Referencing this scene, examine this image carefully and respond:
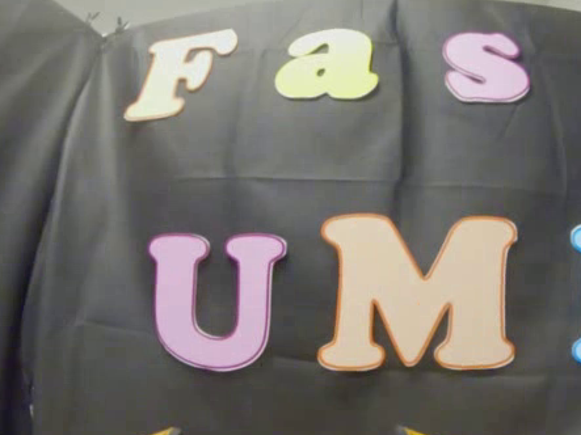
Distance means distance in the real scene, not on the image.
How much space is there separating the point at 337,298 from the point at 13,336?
0.75 meters

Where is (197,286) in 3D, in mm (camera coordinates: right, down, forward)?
(-184, 152, 820)

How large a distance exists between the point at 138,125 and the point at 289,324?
654mm

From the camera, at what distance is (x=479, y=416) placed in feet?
2.05

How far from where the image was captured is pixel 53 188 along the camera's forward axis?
975 millimetres

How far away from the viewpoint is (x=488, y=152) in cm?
76.3

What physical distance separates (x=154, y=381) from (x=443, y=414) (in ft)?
1.87

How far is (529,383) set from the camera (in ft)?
2.04

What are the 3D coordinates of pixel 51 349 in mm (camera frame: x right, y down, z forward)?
(-543, 320, 817)

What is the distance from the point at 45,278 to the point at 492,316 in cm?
94.5

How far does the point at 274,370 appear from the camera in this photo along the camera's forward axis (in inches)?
29.02

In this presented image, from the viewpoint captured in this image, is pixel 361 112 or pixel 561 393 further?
pixel 361 112

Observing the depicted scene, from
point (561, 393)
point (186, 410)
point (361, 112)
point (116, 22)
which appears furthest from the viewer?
point (116, 22)

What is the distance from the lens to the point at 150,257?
2.858ft

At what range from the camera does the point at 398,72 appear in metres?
0.86

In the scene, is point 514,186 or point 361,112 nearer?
point 514,186

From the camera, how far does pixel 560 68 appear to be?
0.77 m

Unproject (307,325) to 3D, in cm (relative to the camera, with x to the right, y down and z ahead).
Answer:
(3.0, 22.2, 74.8)

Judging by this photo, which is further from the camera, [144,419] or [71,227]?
[71,227]

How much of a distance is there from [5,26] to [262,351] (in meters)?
1.18

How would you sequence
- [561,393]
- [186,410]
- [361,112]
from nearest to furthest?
[561,393], [186,410], [361,112]

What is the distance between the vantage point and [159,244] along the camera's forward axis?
0.86m

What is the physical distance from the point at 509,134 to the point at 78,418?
115.7 centimetres
